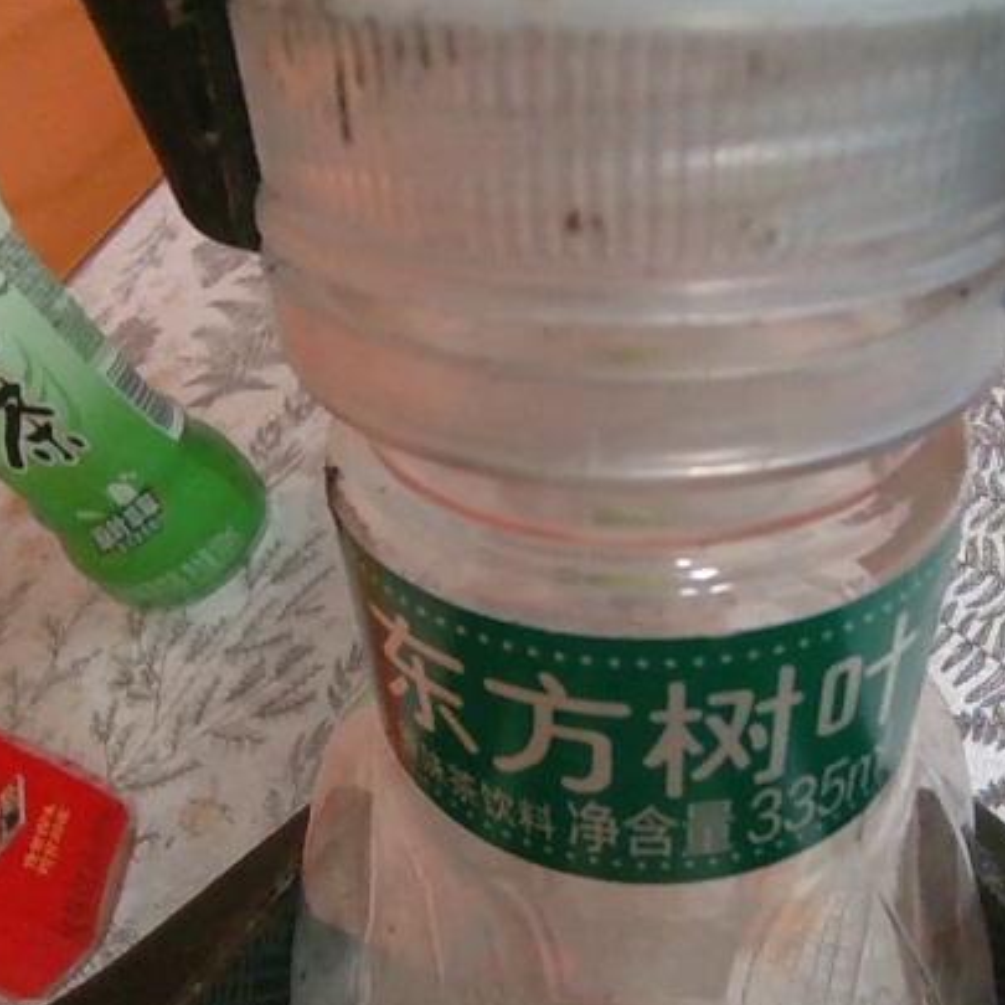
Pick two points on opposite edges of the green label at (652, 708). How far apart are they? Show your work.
Physical size ≈ 4.2 cm
Edges: (383, 708), (914, 708)
Size in the image = 914 − 383 = 531 px
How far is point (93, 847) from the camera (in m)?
0.262
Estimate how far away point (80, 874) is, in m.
0.255
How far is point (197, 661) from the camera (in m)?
0.322
